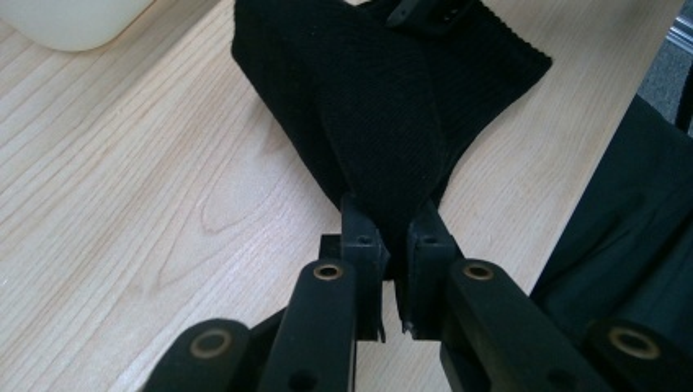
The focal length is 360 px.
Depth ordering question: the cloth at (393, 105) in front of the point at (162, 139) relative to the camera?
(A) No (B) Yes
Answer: (B)
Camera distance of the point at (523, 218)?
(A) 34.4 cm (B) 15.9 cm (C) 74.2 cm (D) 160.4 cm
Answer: (B)
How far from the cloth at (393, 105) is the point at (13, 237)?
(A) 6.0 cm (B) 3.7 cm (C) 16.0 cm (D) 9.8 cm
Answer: (C)
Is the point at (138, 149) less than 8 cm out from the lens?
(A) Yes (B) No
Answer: (B)
